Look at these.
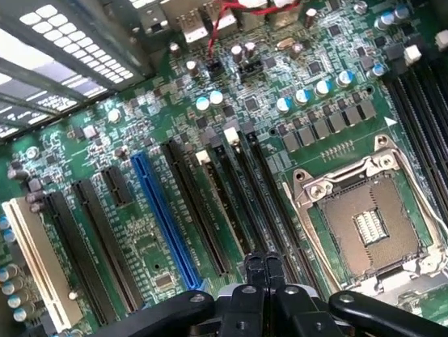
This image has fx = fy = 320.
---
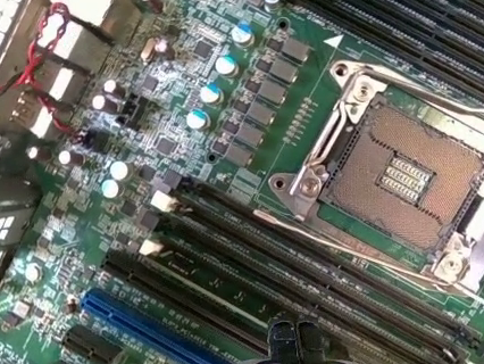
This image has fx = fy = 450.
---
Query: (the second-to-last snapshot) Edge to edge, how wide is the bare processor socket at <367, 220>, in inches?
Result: 1.9
